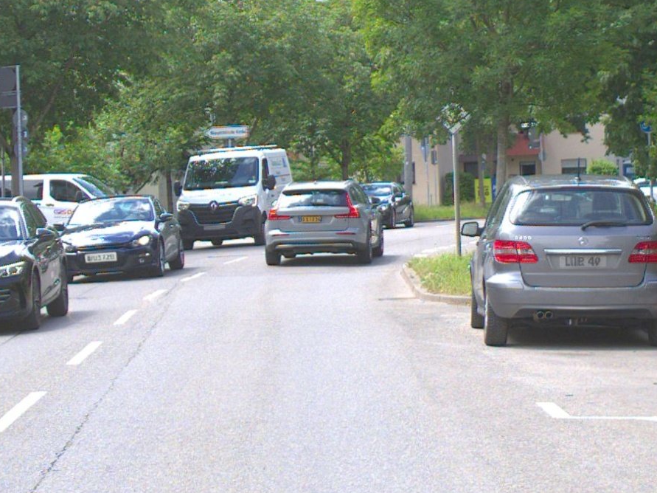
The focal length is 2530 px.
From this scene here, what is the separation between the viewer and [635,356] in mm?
21524

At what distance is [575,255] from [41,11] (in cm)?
3482

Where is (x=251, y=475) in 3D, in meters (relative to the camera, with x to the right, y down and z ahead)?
(-0.40, 1.16, 12.90)

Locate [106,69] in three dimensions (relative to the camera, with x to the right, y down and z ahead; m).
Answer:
(-5.47, -4.33, 62.07)

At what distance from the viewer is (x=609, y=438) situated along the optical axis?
48.2ft

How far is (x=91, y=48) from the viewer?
185 ft

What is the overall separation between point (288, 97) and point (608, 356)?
186 ft

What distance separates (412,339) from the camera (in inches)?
924

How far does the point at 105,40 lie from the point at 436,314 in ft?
107

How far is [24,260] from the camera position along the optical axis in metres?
27.7

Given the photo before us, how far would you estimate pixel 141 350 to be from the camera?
22.5 meters

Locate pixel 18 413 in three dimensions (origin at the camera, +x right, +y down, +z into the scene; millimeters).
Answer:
(-2008, 1074, 16304)

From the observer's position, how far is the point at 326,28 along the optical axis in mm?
79798

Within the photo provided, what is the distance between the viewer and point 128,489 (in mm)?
12258

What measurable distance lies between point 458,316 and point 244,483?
14.9 metres

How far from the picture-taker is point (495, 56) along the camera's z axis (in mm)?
34598

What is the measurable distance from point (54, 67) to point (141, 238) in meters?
14.7
